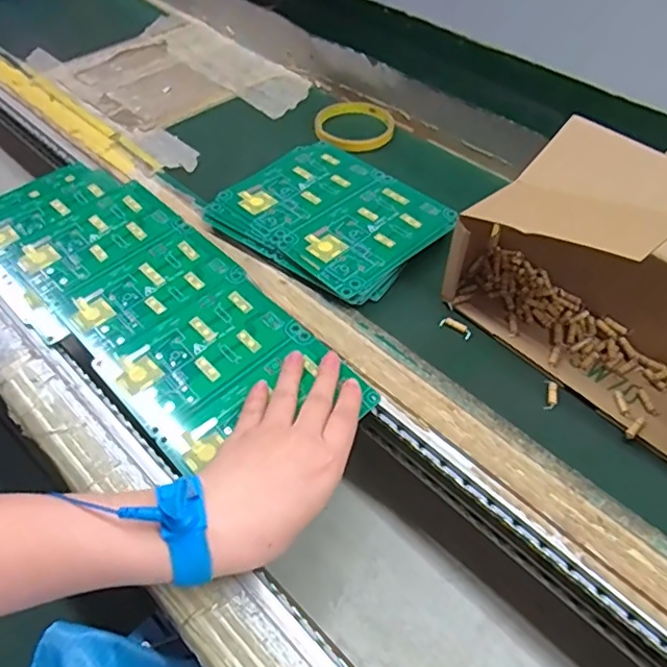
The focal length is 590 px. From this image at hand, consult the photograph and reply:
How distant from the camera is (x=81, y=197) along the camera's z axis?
1.802 feet

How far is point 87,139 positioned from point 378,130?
309 millimetres

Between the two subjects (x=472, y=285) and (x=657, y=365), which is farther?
(x=472, y=285)

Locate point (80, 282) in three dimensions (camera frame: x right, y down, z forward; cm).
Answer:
(-20.8, -4.2, 48.3)

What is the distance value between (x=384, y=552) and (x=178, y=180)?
0.387m

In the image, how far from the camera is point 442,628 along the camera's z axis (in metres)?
0.426

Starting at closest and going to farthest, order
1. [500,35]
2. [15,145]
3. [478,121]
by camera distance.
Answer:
[478,121]
[15,145]
[500,35]

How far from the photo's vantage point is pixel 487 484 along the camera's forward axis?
0.379m

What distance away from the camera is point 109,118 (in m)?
0.647

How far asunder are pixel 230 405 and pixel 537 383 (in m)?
0.218

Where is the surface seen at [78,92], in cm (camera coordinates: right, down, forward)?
(-29.9, -28.3, 68.9)

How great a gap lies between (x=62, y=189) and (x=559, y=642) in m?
0.567

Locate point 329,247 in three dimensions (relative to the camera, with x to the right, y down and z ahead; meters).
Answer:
(-0.003, -0.070, 0.480)

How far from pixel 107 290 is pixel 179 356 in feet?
0.309

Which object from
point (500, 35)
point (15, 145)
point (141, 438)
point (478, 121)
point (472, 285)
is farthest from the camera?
point (500, 35)

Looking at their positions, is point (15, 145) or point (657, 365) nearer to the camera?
point (657, 365)

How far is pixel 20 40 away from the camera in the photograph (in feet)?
2.837

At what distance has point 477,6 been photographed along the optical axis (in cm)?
203.4

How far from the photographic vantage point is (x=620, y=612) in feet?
1.103

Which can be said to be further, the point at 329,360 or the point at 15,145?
the point at 15,145

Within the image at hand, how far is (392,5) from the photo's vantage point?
2.125 m

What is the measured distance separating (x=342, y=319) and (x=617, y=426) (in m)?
0.208

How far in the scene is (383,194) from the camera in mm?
524
